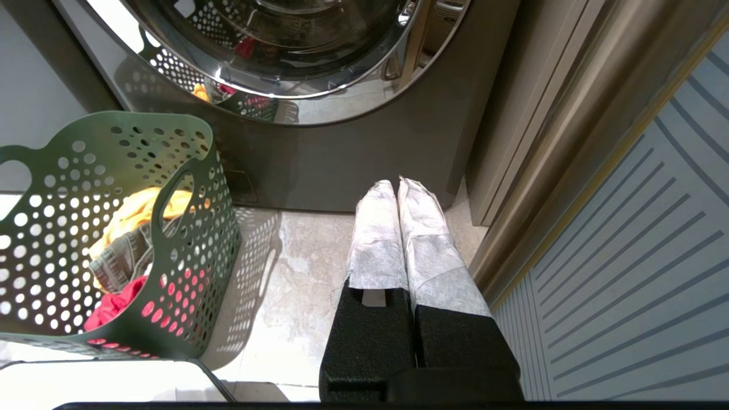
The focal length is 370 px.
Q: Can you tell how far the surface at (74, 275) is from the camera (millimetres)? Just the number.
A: 656
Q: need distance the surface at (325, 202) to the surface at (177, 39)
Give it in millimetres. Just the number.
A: 440
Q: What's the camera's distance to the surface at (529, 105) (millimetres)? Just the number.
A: 590
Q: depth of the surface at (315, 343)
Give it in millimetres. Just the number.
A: 727
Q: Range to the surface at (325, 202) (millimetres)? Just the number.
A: 861
